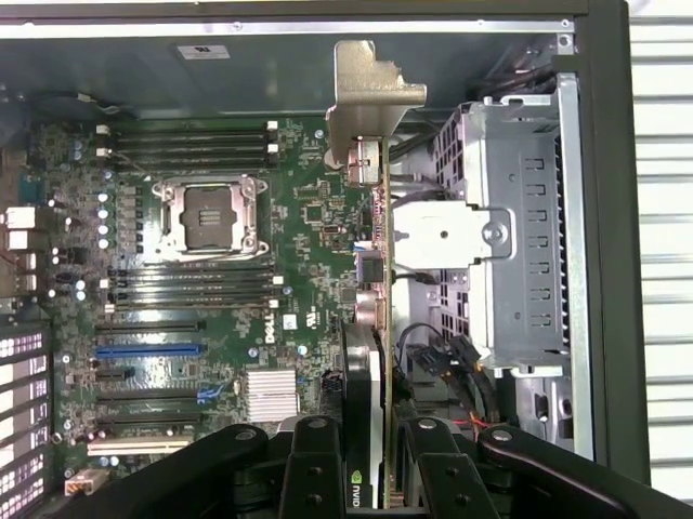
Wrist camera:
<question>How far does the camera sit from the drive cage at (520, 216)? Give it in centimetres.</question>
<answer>31 centimetres.</answer>
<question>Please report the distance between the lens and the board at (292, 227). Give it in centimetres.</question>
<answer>38 centimetres.</answer>
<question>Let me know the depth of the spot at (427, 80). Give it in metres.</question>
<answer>0.32 metres.</answer>
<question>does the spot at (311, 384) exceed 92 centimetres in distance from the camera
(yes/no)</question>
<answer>No.</answer>
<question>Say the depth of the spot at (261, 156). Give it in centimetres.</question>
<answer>38 centimetres.</answer>
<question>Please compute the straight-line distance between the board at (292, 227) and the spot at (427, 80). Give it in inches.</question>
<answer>6 inches.</answer>
